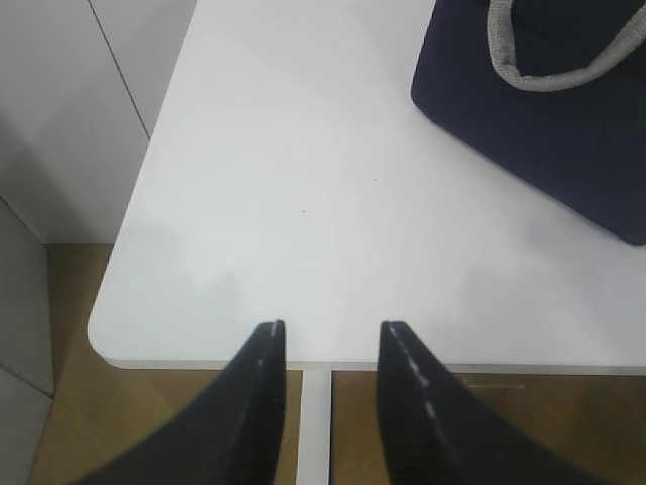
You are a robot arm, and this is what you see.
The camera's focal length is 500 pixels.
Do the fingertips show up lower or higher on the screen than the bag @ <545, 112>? In the photo, the fingertips appear lower than the bag @ <545, 112>.
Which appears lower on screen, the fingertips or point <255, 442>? In the picture, point <255, 442> appears lower than the fingertips.
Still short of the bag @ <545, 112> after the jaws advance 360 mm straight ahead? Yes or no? no
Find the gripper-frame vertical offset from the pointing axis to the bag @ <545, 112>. Shift 28 mm up.
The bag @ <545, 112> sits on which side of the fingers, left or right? Right, judging by the image.
